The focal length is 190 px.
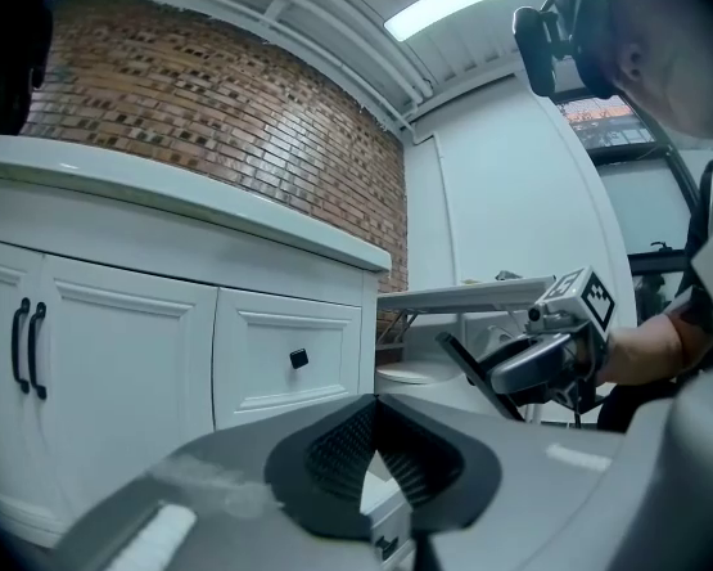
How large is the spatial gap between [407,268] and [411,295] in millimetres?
740

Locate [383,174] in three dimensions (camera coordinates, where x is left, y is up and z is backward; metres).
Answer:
(-0.192, 0.822, -1.316)

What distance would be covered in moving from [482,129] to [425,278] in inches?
48.73

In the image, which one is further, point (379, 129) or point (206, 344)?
point (379, 129)

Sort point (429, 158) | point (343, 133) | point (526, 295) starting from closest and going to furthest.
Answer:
1. point (526, 295)
2. point (343, 133)
3. point (429, 158)

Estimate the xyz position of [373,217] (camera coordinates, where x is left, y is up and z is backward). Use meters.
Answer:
(-0.103, 0.426, -1.185)

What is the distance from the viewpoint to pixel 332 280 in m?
0.402

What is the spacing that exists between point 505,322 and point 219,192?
1.196 m

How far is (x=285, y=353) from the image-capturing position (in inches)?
12.52

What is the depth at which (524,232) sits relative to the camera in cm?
85.3

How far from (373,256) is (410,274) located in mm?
947

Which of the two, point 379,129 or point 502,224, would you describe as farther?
point 379,129

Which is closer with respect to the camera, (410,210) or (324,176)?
(324,176)

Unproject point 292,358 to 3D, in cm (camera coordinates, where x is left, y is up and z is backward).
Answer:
(11.0, -12.3, -31.0)

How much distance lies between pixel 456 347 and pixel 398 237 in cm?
126.1

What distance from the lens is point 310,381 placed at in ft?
1.119

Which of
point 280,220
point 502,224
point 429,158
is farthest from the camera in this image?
point 429,158

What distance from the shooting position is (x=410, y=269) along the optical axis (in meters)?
1.337

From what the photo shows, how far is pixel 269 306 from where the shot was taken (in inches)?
12.18

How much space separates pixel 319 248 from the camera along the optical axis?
0.369 metres

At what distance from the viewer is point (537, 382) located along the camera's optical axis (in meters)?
0.119

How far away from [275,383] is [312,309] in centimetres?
14.9

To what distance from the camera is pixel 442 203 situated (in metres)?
1.232
